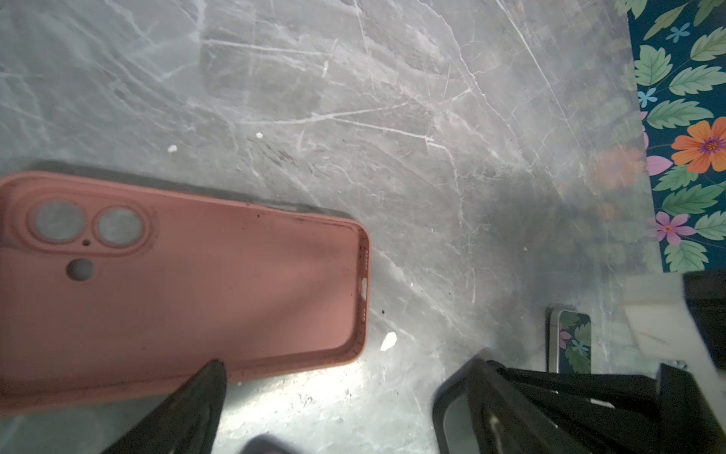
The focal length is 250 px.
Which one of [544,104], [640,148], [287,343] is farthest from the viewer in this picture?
[640,148]

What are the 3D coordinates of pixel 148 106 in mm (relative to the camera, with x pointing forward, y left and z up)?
(111, 88, 51)

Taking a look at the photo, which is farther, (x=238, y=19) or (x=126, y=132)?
(x=238, y=19)

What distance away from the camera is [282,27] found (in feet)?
0.475

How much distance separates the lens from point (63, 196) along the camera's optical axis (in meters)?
0.096

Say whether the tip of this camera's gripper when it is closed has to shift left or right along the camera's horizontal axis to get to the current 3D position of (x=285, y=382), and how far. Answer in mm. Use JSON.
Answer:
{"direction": "left", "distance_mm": 31}

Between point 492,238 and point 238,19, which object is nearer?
point 238,19

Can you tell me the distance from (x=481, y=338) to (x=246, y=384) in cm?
17.9

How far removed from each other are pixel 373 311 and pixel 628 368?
0.431 meters

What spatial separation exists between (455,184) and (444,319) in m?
0.099

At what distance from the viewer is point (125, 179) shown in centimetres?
10.6

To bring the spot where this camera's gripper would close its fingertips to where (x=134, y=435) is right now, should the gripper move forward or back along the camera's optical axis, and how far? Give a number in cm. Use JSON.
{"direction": "back", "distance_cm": 3.3}

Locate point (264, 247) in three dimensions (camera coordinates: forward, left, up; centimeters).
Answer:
(12.8, 4.2, -0.8)

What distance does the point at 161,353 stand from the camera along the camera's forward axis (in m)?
0.106

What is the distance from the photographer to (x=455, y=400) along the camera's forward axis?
0.182 meters

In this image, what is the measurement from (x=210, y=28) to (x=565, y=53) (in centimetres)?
43.1

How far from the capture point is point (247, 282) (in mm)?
124

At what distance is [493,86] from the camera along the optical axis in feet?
0.800

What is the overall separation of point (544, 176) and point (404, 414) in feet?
0.890

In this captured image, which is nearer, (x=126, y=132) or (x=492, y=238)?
(x=126, y=132)

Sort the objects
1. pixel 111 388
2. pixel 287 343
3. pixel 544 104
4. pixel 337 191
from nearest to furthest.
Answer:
pixel 111 388, pixel 287 343, pixel 337 191, pixel 544 104

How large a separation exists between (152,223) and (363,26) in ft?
0.562

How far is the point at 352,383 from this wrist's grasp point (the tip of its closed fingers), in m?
0.062

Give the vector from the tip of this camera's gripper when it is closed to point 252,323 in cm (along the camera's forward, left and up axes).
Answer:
(3.0, 4.6, 0.8)

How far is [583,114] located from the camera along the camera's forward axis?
34.4 cm

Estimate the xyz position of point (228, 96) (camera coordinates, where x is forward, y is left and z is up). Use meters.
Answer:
(0.128, 0.060, 0.063)

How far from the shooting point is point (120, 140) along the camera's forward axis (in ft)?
0.347
